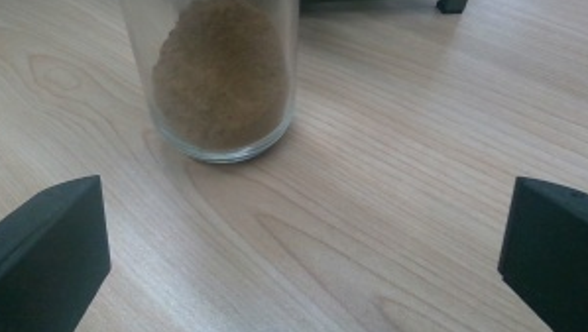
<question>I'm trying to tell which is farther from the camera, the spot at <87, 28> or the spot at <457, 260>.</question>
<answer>It would be the spot at <87, 28>.</answer>
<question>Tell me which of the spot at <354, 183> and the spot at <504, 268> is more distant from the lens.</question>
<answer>The spot at <354, 183>, I'd say.</answer>
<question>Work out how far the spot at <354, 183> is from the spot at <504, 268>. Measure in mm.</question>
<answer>approx 69 millimeters</answer>
